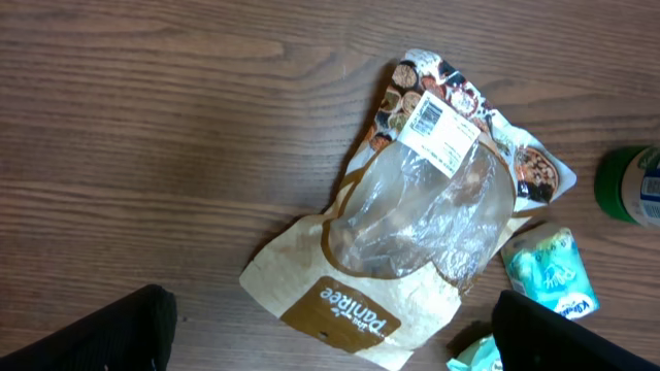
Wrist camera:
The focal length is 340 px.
Prompt: What depth would a depth sensor at the camera report for the spot at pixel (542, 94), in m? Leave out the unit.
Response: 0.275

Prompt: What is the direct line distance between the spot at pixel (406, 67) and the spot at pixel (542, 94), in m? Leave out the unit.
Response: 0.134

Prompt: Camera distance of the spot at pixel (357, 88), in m? Leave out the unit.
Response: 0.259

